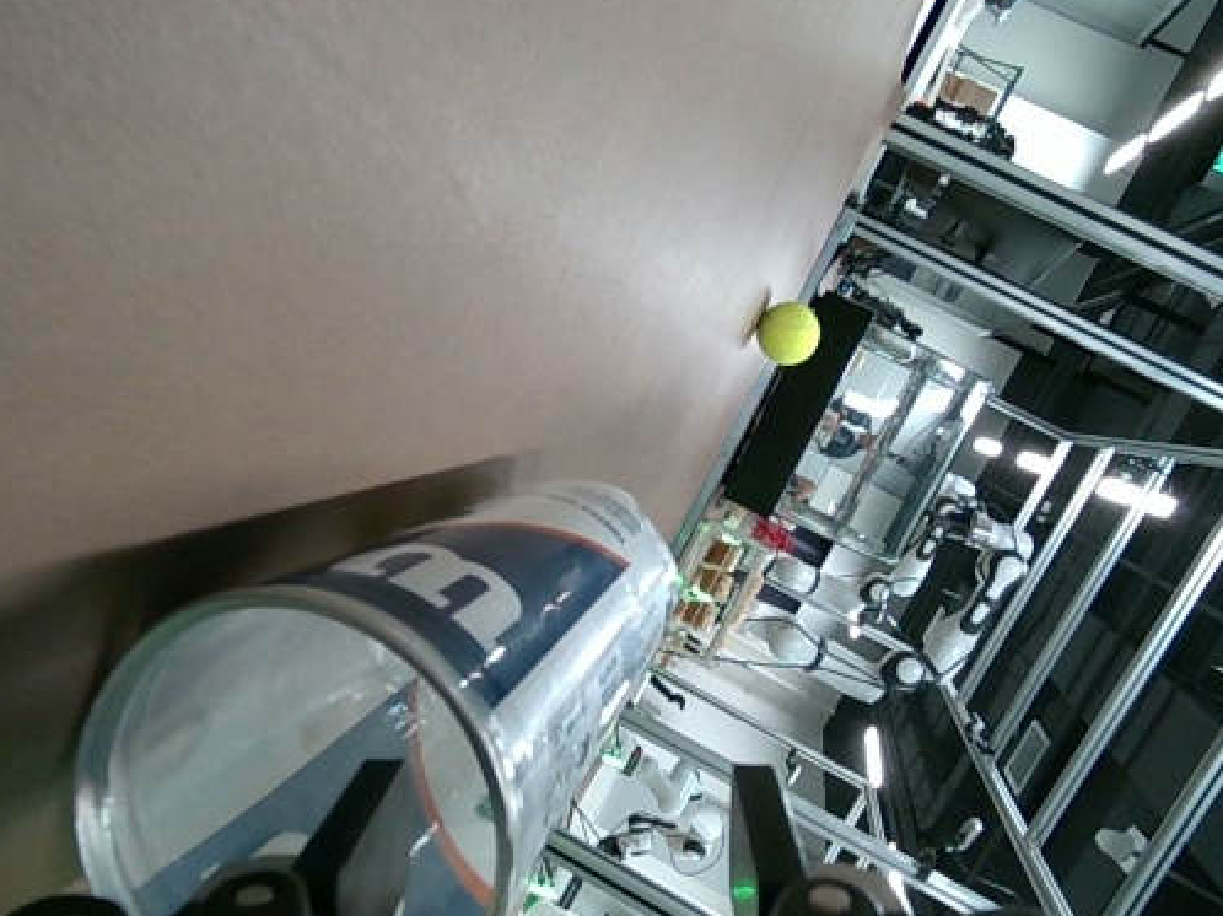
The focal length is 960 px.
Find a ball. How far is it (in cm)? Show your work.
Position in the image: (787, 327)
Edges: (788, 303), (788, 364)
Size in the image = 364 − 303 = 61 px
Actual size ≈ 6.5 cm
Depth = focal length × actual size ÷ size in the image = 960 × 6.5 ÷ 61 = 102.3 cm
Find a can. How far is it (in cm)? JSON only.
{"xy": [470, 652], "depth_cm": 15.1}
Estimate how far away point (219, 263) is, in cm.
12.9
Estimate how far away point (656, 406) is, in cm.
59.6
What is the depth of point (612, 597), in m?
0.21
